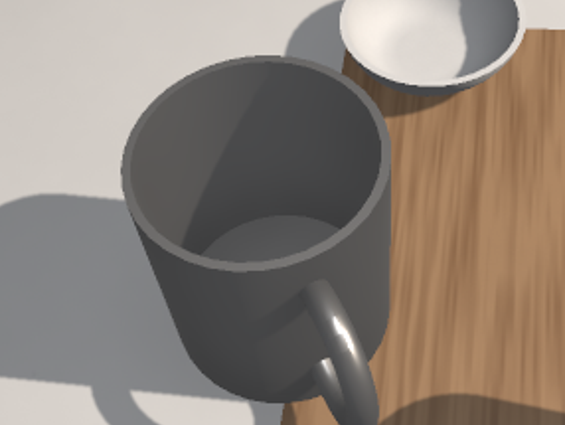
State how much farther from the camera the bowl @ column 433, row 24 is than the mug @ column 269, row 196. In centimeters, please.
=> 6.5
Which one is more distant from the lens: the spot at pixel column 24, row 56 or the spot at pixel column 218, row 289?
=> spot at pixel column 24, row 56
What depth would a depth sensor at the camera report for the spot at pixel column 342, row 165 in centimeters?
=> 33.7
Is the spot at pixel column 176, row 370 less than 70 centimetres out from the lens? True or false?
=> true
